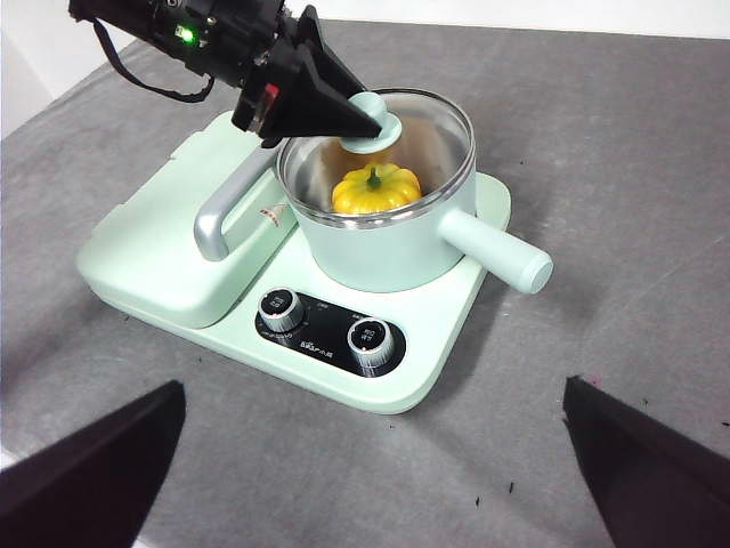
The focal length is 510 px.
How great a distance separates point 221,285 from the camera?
430mm

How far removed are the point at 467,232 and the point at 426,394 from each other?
123 mm

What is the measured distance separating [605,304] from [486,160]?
0.223m

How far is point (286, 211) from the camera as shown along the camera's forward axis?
481 mm

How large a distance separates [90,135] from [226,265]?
50.6 cm

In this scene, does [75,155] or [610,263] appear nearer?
[610,263]

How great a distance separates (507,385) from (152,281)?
30.7 cm

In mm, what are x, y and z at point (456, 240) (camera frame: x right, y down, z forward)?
(61, -24, 377)

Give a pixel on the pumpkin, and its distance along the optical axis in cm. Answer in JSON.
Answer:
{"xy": [376, 190], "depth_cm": 43.5}

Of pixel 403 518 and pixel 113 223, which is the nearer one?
pixel 403 518

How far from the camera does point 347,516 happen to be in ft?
1.227

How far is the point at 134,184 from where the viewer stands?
2.243ft

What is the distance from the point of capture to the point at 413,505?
1.215 ft

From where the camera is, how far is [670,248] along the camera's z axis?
18.47 inches

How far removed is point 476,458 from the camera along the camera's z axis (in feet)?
1.257

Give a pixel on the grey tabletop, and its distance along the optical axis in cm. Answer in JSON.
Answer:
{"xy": [639, 228], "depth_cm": 48.9}

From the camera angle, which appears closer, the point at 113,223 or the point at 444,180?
the point at 444,180

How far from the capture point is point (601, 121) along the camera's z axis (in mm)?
593

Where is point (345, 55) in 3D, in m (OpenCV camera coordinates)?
(-0.045, -0.337, 0.800)
